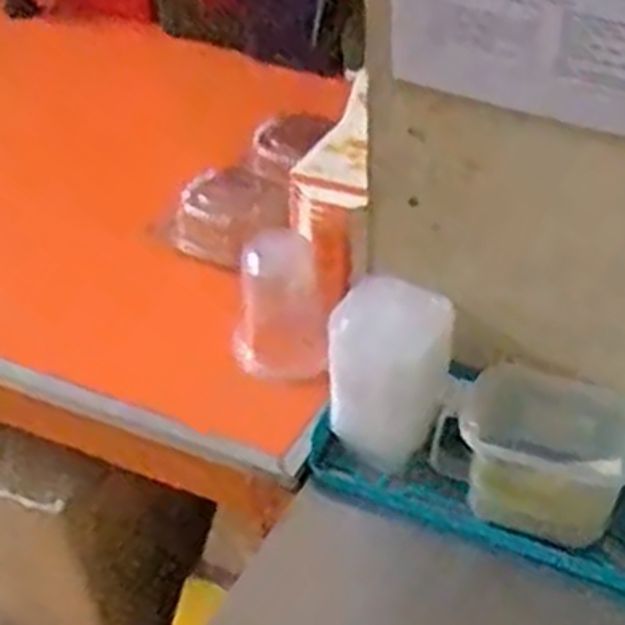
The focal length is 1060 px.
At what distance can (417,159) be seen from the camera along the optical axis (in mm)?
729

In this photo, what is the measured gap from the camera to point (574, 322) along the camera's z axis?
0.747 metres

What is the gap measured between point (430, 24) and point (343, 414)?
0.308m

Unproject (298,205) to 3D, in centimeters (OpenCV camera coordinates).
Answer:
(-0.9, -9.3, 95.0)

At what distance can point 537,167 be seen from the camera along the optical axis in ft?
2.257

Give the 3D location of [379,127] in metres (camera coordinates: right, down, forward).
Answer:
(0.047, -0.125, 0.727)

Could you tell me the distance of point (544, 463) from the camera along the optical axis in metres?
0.767

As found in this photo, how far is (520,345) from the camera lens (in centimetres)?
78.1

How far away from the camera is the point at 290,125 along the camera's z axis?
3.802 feet

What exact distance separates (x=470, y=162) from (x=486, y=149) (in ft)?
0.058

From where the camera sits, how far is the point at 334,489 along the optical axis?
84.7cm

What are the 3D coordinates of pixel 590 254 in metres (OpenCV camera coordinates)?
(0.190, -0.040, 0.705)

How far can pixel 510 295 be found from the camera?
0.765 m

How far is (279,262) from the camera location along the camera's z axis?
87.5 cm
